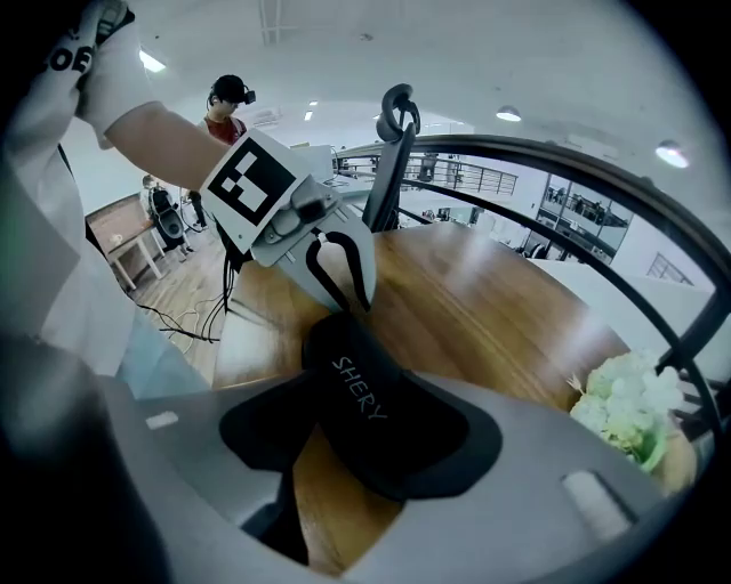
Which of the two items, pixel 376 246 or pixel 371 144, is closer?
pixel 376 246

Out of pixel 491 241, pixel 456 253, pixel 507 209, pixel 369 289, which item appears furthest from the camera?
pixel 507 209

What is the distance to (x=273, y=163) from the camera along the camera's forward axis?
4.32 inches

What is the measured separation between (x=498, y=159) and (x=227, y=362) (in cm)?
76.4

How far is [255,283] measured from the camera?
26.8 cm

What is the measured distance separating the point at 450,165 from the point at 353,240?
513.0 cm

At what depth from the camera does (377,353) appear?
11.7cm

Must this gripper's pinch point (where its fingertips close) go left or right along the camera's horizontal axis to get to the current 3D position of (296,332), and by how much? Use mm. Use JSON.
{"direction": "left", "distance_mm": 72}

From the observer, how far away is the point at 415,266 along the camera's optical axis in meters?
0.287

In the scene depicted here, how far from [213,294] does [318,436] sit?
1960 mm

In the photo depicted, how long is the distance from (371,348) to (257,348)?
0.144 metres

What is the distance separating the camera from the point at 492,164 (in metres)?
3.556

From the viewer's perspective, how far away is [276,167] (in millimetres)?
112

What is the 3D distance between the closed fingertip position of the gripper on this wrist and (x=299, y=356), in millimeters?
91

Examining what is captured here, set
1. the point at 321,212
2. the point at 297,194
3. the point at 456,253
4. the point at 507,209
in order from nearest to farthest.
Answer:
the point at 297,194 → the point at 321,212 → the point at 456,253 → the point at 507,209

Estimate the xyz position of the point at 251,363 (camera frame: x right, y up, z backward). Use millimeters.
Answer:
(-122, -84, -162)

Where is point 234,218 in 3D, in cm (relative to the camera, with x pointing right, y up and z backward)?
(-10.1, 5.4, -11.3)

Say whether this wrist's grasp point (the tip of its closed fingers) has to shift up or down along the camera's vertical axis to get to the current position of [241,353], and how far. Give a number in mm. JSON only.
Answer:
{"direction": "down", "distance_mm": 25}

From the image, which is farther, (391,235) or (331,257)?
(391,235)

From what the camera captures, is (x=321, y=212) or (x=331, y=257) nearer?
(x=321, y=212)

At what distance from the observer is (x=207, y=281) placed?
159.3 cm

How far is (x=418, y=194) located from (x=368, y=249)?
425.3 cm

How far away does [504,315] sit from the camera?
0.646 feet

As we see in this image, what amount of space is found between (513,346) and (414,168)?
4633 mm

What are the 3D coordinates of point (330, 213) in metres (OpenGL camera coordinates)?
(-0.032, 0.073, -0.163)

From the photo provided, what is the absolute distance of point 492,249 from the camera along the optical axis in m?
0.331

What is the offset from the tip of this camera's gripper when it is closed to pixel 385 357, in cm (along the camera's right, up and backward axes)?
(2.3, 0.3, -0.9)
